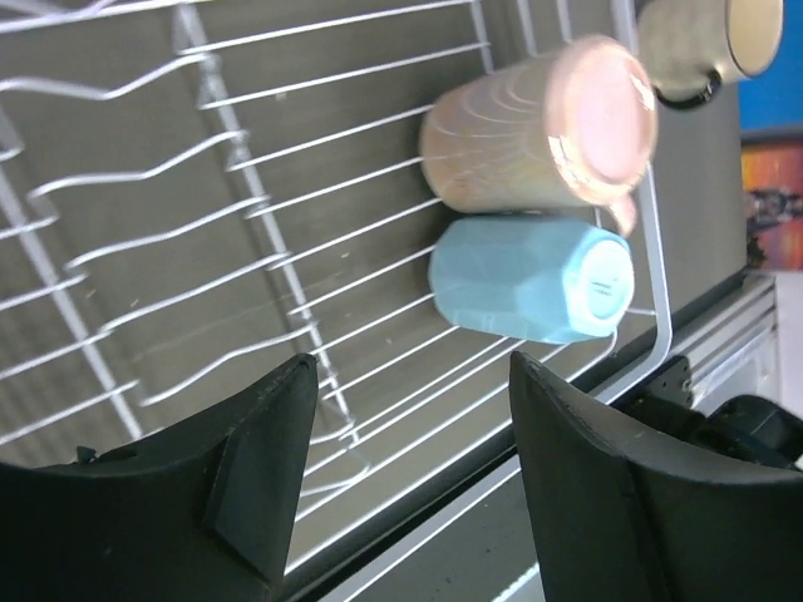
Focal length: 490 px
Question: How far should the end effector advance along its axis to be level with the light blue cup in mm? A rough figure will do. Digits only.
Answer: 96

Question: What distance is the rack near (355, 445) from the robot's fingertips in mm? A rough figure will do. Digits only.
Answer: 224

Question: In this picture, the light blue cup is left of the gripper or right?
Answer: right

